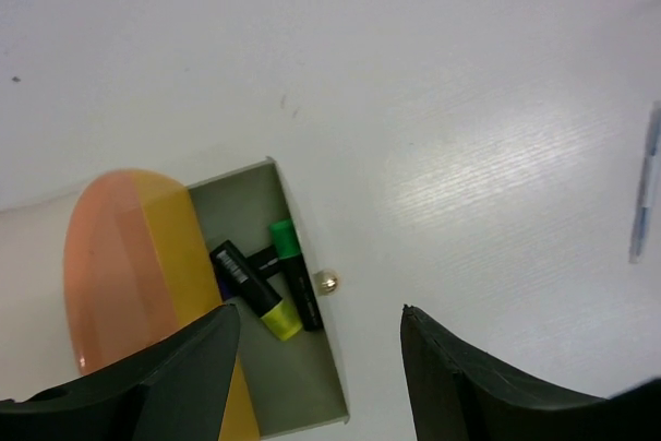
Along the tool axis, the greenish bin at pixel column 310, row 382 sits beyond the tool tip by 8.2 centimetres.
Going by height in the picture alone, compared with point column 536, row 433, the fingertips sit higher.
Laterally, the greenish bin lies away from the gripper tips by 1.4 centimetres to the left.
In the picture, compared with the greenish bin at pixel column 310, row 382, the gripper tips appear higher.
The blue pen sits 40.4 centimetres from the gripper's fingertips.
